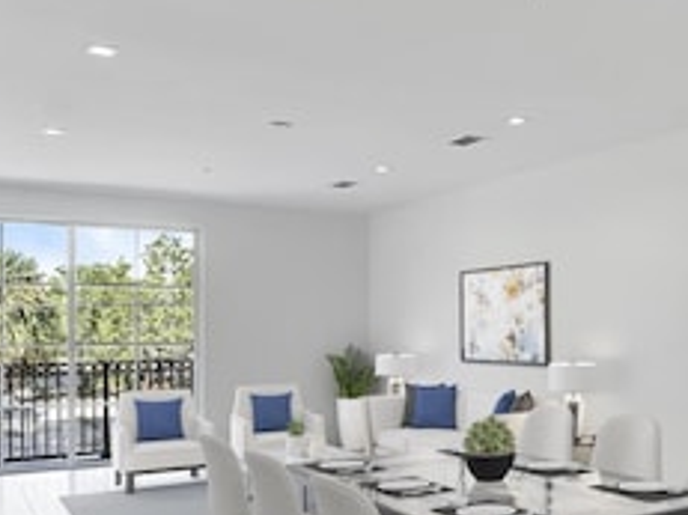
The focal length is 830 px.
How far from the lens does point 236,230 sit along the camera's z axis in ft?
30.1

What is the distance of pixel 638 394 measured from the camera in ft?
18.4

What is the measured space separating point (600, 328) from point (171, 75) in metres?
3.47

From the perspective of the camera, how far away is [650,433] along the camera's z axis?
3644mm

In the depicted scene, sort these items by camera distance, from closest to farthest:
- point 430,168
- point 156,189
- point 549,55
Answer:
point 549,55 → point 430,168 → point 156,189

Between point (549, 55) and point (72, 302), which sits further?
point (72, 302)

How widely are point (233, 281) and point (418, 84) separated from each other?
15.9 ft

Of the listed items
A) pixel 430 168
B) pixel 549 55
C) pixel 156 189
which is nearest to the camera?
pixel 549 55

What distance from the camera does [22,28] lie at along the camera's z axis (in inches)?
161

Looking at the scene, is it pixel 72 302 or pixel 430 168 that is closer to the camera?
pixel 430 168

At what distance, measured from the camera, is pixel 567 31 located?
3749 millimetres

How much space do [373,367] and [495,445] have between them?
249 inches

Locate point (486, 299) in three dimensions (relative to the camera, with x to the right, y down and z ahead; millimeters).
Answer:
(1344, 398, 7411)

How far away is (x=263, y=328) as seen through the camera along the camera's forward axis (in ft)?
30.2

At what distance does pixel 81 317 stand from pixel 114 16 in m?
5.37

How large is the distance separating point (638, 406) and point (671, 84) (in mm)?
2362

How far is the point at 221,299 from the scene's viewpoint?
356 inches

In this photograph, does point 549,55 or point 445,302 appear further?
point 445,302

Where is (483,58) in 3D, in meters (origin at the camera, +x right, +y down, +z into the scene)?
(0.73, -0.98, 4.18)

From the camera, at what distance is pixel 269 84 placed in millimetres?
4812

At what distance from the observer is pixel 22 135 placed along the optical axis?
618cm

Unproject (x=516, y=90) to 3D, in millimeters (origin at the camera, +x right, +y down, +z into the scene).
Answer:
(1015, -933, 4708)

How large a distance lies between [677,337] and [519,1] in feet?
9.45
